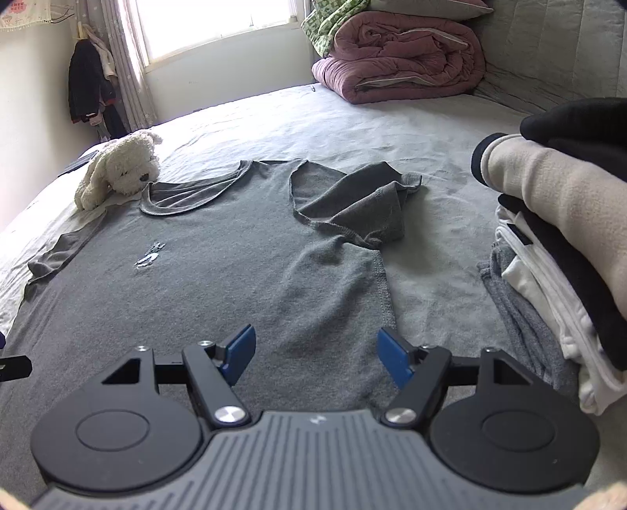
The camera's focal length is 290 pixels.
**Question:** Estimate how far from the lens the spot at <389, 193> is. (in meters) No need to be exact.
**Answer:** 0.25 m

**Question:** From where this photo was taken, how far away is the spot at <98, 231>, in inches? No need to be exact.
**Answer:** 15 in

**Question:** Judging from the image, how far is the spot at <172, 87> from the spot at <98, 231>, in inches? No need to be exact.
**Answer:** 91 in

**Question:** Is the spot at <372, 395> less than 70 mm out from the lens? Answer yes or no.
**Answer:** no

